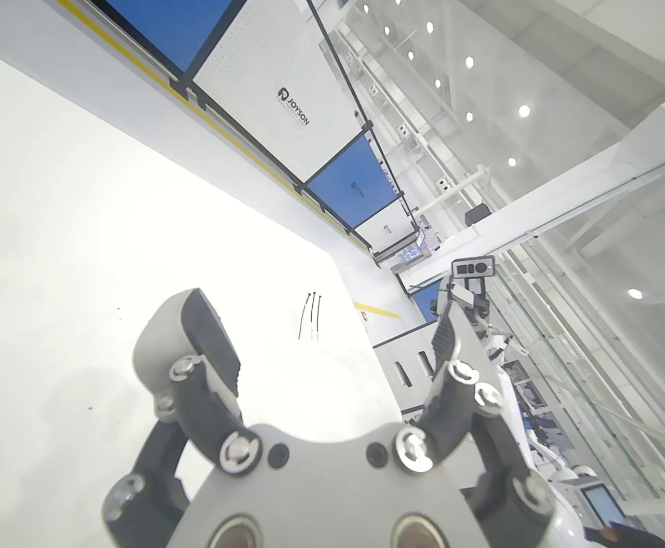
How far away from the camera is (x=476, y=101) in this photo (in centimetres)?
350.2

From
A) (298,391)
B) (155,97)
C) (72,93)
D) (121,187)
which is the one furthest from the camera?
(155,97)

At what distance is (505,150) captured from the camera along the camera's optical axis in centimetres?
346.2

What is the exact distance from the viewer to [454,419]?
0.068 m

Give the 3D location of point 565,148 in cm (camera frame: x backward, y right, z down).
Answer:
(-255.1, 267.3, -159.2)

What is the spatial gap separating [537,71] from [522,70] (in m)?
0.227

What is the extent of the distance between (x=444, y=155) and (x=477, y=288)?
526.4 cm

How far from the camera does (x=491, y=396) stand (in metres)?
0.073

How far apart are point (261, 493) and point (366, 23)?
6985mm

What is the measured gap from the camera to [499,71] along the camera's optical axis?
2.834 meters

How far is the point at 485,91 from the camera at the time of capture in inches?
127.05

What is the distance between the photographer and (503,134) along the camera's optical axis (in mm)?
3353

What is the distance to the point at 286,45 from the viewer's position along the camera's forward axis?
154.4 cm

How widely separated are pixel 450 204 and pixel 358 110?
3.023 metres

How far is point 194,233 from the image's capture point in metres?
0.367

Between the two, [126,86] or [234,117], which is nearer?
[126,86]

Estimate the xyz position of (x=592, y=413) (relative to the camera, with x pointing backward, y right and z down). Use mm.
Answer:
(-3281, 3895, 1845)

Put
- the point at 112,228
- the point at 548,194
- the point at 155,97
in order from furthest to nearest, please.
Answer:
the point at 548,194
the point at 155,97
the point at 112,228

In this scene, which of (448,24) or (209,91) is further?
(448,24)

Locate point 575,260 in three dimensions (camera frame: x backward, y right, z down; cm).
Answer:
(-335.5, 362.7, -42.8)

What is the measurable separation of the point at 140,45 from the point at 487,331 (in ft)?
8.338

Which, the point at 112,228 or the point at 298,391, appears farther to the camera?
the point at 298,391

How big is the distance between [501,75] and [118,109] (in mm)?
4062
